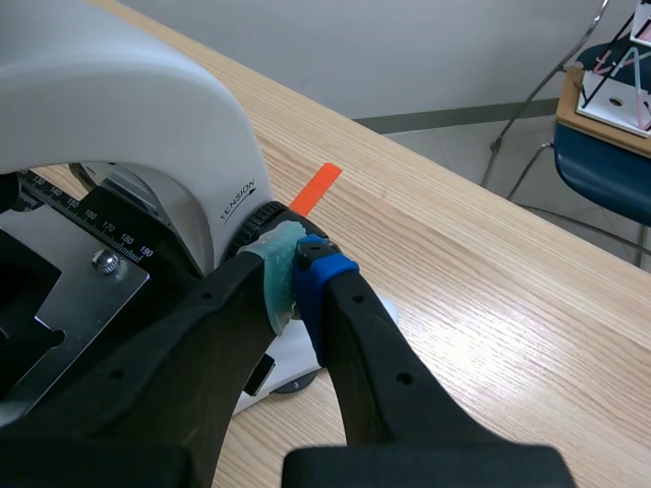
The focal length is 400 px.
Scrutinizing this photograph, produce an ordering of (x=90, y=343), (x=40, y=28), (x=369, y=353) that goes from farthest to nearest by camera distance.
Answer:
1. (x=90, y=343)
2. (x=40, y=28)
3. (x=369, y=353)

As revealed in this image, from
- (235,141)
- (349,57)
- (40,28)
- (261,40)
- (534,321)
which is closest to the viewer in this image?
(40,28)

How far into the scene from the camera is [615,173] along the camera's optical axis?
851 millimetres

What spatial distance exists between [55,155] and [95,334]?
6.8 cm

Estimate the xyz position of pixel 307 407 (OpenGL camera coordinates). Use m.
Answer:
(-0.019, -0.127, -0.306)

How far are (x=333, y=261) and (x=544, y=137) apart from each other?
1.66 m

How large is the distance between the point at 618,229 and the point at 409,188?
1.25 metres

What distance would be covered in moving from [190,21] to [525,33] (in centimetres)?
89.8

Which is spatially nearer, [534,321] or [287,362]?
[287,362]

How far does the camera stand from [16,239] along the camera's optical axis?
154 mm

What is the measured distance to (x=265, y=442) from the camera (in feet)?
0.96

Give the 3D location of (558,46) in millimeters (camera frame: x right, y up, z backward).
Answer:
(667, 576, -1154)

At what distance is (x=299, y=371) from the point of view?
11.06 inches

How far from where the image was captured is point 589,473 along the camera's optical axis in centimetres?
29.4

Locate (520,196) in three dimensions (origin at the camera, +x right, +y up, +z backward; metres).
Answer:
(0.637, 0.153, -1.340)

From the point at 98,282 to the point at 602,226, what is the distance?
5.012 feet

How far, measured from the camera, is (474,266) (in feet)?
1.22

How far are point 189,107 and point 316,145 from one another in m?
0.30

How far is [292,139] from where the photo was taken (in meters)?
0.43

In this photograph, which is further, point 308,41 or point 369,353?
point 308,41

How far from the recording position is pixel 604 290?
0.37m

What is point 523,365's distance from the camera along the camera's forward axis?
330 millimetres

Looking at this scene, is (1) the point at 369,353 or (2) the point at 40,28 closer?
(1) the point at 369,353
